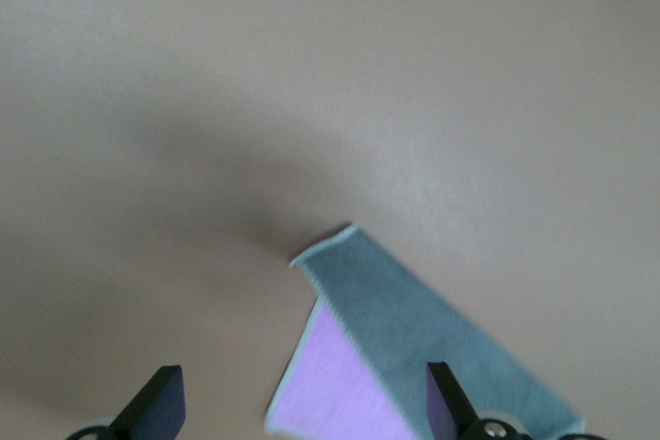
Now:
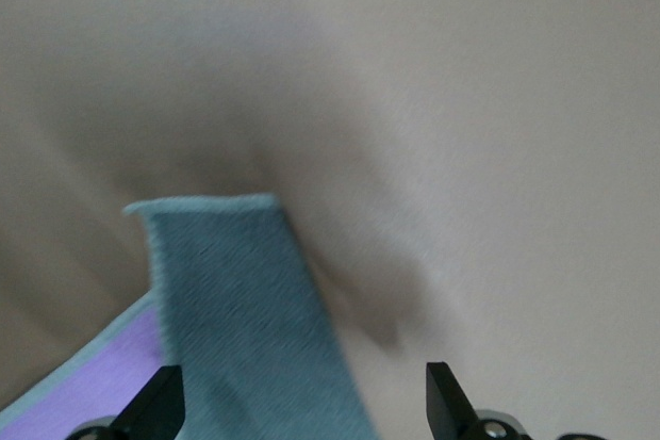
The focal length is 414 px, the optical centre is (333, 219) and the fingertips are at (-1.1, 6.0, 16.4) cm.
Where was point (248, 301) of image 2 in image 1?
[367, 280]
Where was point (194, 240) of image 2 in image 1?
[327, 263]
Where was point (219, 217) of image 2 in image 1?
[335, 247]
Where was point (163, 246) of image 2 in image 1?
[314, 273]
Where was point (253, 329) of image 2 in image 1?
[376, 293]
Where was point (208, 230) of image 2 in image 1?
[332, 256]
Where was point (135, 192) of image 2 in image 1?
[291, 254]
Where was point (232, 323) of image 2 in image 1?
[364, 295]
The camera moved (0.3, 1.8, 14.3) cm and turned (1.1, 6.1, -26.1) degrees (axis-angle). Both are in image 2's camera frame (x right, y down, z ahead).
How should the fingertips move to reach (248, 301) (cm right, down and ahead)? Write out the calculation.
In image 1: (367, 280)
Lens distortion: small
Corrected for the turn = (367, 280) rotated by (-1.1, -6.1, 26.1) degrees = (292, 287)
Disparity in x = 292 - 248 = 44 px
Pixels from centre = 292 - 333 = -41 px
Depth = (focal length * move right - pixels from centre * move ahead) / disparity = (414 * 0.3 - (-41) * 14.3) / 44 = (124.2 - (-586.3)) / 44 = 710.5 / 44 = 16.1 cm
Right of the camera = (x - centre x) * depth / focal length = (248 - 333) * 16.1 / 414 = -3.3 cm
Down from the camera = (y - centre y) * depth / focal length = (301 - 219) * 16.1 / 414 = 3.2 cm
Offset = (right, down, depth) - fingertips = (-3.3, 3.2, 16.1) - (-1.1, 6.0, 16.4) = (-2.2, -2.8, -0.3) cm
Between the fingers? no
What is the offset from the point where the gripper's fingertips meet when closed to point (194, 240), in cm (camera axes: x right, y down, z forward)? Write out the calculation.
In image 1: (327, 263)
Lens distortion: small
Corrected for the turn = (327, 263) rotated by (-1.1, -6.1, 26.1) degrees = (263, 254)
Disparity in x = 263 - 194 = 69 px
Pixels from centre = 263 - 333 = -70 px
Depth = (focal length * move right - pixels from centre * move ahead) / disparity = (414 * 0.3 - (-70) * 14.3) / 69 = (124.2 - (-1001)) / 69 = 1125.2 / 69 = 16.3 cm
Right of the camera = (x - centre x) * depth / focal length = (194 - 333) * 16.3 / 414 = -5.5 cm
Down from the camera = (y - centre y) * depth / focal length = (240 - 219) * 16.3 / 414 = 0.8 cm
Offset = (right, down, depth) - fingertips = (-5.5, 0.8, 16.3) - (-1.1, 6.0, 16.4) = (-4.4, -5.2, -0.1) cm
Between the fingers? no
